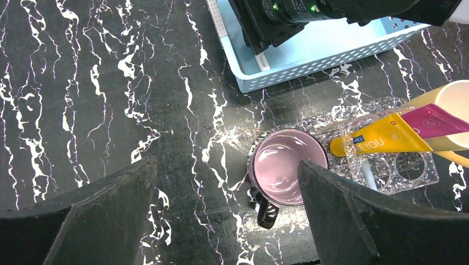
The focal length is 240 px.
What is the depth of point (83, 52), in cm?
39.0
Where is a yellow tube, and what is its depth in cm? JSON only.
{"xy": [388, 136], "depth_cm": 24.2}
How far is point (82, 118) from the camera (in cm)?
37.3
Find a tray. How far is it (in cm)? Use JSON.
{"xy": [333, 42], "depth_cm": 39.3}
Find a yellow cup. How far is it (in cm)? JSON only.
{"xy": [448, 96], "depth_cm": 27.5}
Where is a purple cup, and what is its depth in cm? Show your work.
Pixel: (288, 146)
Edges: (259, 203), (308, 134)
Span in the image = sqrt((308 - 259)**2 + (203 - 134)**2) = 85 px
Physical span ~ 10.7 cm
Depth = focal length * physical span / span in the image = 240 * 10.7 / 85 = 30.2 cm
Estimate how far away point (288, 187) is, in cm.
34.6
